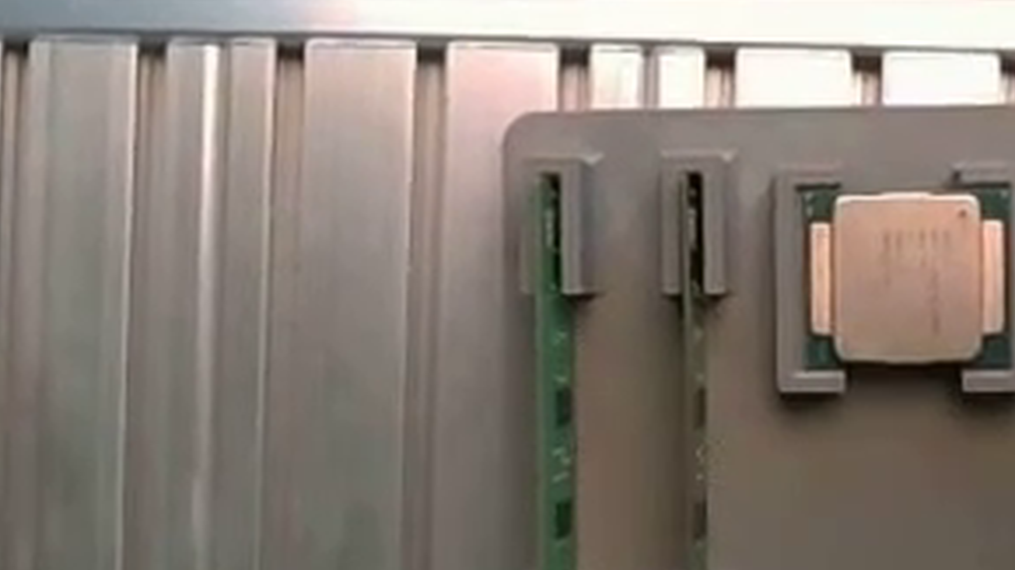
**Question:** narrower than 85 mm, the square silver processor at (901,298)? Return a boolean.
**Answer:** True

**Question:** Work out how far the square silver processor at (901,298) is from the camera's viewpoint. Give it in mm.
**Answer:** Around 353 mm.

